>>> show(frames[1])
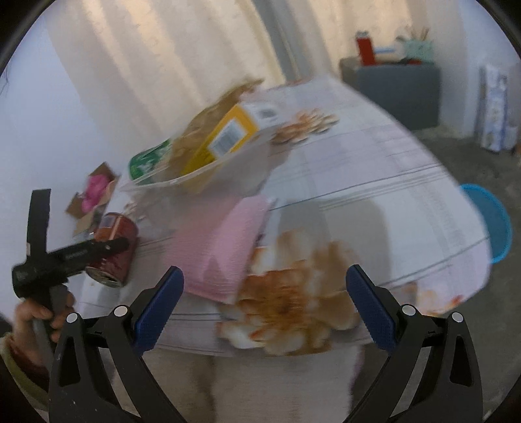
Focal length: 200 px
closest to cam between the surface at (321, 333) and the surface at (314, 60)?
the surface at (321, 333)
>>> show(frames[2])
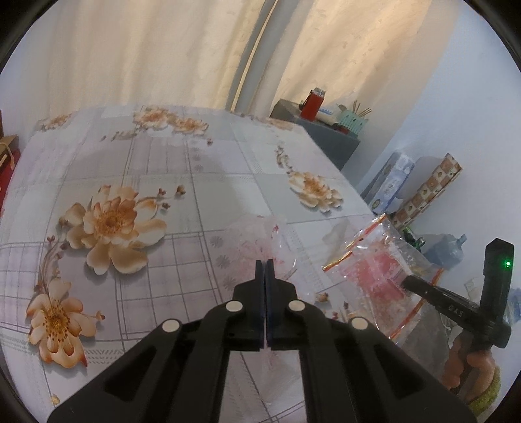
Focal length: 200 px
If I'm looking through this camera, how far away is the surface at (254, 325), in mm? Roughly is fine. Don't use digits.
seventy millimetres
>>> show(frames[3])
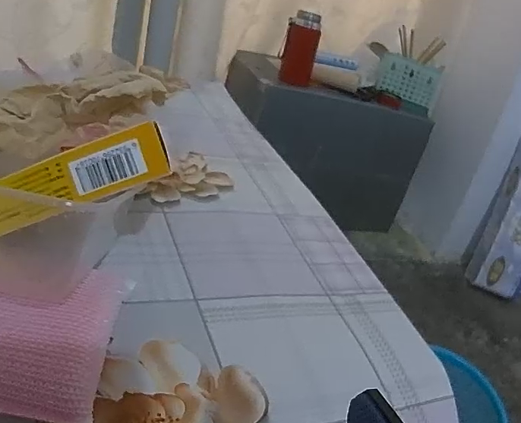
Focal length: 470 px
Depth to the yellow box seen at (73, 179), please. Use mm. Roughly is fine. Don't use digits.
two hundred twenty-four millimetres
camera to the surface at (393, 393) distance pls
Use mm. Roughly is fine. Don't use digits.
two hundred fifty-one millimetres
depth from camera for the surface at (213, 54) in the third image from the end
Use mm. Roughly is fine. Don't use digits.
seven hundred seventy-four millimetres
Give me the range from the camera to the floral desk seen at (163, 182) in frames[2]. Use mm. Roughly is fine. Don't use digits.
two hundred forty millimetres
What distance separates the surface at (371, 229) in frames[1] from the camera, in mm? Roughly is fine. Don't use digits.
one hundred seventy-five millimetres
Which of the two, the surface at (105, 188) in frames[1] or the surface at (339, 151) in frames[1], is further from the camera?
the surface at (105, 188) in frames[1]
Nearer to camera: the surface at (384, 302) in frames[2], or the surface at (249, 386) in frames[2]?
the surface at (249, 386) in frames[2]
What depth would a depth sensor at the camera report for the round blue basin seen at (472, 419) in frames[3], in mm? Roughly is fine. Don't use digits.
six hundred seventy-seven millimetres
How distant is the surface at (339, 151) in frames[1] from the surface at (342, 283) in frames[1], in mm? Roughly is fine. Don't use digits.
one hundred ninety-six millimetres
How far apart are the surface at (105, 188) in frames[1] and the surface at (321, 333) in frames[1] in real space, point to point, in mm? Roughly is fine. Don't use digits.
one thousand four hundred forty-six millimetres
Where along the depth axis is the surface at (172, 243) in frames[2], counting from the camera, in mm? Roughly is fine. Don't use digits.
one hundred ninety-three millimetres
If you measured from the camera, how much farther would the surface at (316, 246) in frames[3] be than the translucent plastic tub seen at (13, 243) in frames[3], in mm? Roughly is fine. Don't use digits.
one hundred seventy-nine millimetres
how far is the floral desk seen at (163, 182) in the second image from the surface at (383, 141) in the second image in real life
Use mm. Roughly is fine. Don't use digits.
one thousand three hundred ninety-seven millimetres
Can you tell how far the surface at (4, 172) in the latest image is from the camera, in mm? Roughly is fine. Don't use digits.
two hundred twenty-four millimetres
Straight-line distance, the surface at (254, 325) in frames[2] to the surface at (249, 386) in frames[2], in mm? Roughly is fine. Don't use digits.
one hundred seventeen millimetres
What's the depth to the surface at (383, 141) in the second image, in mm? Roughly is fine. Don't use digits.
one thousand one hundred sixteen millimetres
